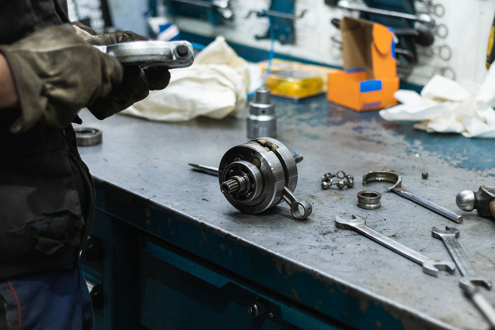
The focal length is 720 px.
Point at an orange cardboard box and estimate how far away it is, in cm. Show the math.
Location: (364, 67)
Edge pixels: (361, 110), (368, 21)
Span in pixels = √((368 - 361)² + (110 - 21)²) = 89 px
True span ≈ 22.7 cm
Depth = focal length × true span / span in pixels = 720 × 22.7 / 89 = 183.6 cm
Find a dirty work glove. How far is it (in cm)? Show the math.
Location: (131, 75)
Edge pixels: (78, 22), (136, 101)
Span in pixels = √((136 - 78)² + (101 - 22)²) = 98 px
True span ≈ 15.2 cm
Depth = focal length × true span / span in pixels = 720 × 15.2 / 98 = 111.7 cm
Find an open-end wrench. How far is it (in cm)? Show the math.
Location: (395, 245)
Edge pixels: (336, 216), (453, 273)
Span in pixels = √((453 - 336)² + (273 - 216)²) = 130 px
True span ≈ 18.1 cm
Depth = focal length × true span / span in pixels = 720 × 18.1 / 130 = 100.2 cm
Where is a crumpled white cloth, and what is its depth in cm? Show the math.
Location: (199, 88)
Edge pixels: (121, 113), (247, 66)
Span in pixels = √((247 - 121)² + (113 - 66)²) = 134 px
True span ≈ 31.3 cm
Depth = focal length × true span / span in pixels = 720 × 31.3 / 134 = 168.2 cm
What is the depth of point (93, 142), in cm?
144.1
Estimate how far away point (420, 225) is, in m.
1.093
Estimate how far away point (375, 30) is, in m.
1.763
